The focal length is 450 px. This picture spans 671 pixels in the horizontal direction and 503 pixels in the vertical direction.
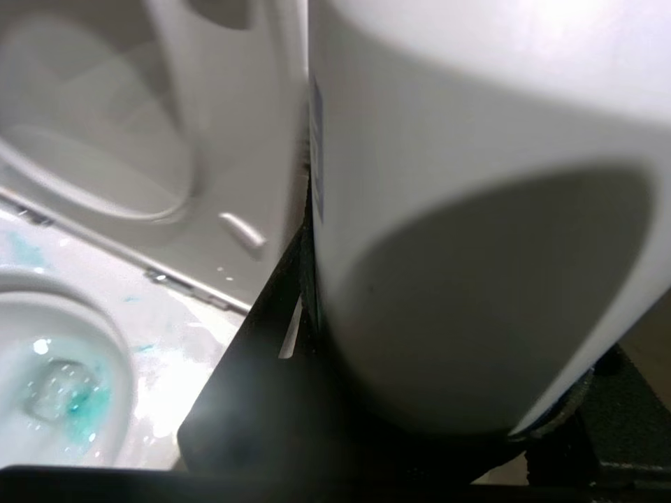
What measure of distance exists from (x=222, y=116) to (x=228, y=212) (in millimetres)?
113

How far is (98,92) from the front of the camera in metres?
0.35

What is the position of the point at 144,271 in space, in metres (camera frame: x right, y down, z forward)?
(-0.222, 0.022, 0.546)

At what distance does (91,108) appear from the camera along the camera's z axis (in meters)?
0.37

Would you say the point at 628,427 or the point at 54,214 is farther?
the point at 54,214

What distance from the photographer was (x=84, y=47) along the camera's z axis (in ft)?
1.06

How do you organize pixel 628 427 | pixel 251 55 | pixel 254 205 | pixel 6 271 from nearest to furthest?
1. pixel 628 427
2. pixel 251 55
3. pixel 254 205
4. pixel 6 271

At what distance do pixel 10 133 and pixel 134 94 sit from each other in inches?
6.58

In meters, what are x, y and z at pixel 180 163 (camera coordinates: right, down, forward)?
(-0.126, -0.072, 0.380)

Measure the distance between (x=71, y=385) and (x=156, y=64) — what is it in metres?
0.52

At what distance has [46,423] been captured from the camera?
2.054ft

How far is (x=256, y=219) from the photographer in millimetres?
378

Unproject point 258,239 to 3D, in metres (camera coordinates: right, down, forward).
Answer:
(-0.067, -0.011, 0.401)

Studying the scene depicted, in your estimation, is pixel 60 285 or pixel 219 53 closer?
pixel 219 53

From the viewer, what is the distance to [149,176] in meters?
0.41

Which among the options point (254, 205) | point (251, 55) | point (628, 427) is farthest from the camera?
point (254, 205)

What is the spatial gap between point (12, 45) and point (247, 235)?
0.21m

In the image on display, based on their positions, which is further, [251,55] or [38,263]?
[38,263]

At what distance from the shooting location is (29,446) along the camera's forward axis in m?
0.60

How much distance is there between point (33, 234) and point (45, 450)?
11.24 inches

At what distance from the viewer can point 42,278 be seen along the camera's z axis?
524 mm

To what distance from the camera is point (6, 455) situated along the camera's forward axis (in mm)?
586

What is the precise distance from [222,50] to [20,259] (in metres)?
0.41
